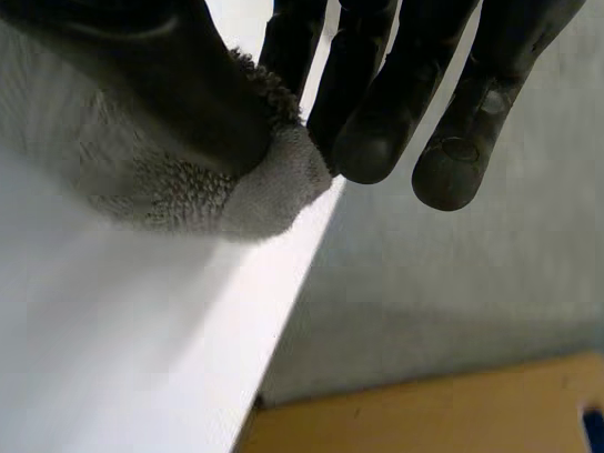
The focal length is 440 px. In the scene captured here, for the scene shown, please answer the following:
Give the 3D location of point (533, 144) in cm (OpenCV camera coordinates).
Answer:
(31.2, -11.0, 58.0)

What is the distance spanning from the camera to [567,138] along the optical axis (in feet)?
1.831

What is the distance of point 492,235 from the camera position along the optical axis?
2.173ft

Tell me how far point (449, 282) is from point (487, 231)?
0.389 ft

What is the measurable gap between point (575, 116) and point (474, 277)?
28.6cm

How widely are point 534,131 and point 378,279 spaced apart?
1.157 feet

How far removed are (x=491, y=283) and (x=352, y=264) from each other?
230mm

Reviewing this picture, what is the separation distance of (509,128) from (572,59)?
0.107m

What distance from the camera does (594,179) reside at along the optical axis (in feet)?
1.865

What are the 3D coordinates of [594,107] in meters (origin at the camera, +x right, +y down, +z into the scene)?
(0.364, -0.148, 0.530)

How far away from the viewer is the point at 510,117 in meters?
0.571

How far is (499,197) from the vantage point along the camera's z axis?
63.6cm

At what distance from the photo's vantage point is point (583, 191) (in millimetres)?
581

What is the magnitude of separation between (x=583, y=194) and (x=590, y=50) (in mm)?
189

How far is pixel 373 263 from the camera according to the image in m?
0.771

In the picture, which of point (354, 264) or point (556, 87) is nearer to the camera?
point (556, 87)

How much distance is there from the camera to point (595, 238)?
605 millimetres

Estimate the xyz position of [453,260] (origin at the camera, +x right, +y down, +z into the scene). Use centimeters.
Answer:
(24.6, 5.5, 70.9)

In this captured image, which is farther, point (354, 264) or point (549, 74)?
point (354, 264)

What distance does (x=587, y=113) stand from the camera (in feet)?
1.759
